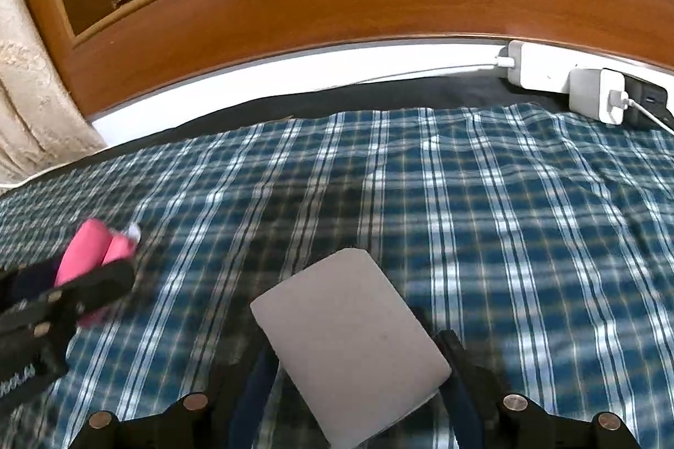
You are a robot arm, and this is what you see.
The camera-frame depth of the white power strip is 24 cm.
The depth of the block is 10 cm.
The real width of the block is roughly 4 cm.
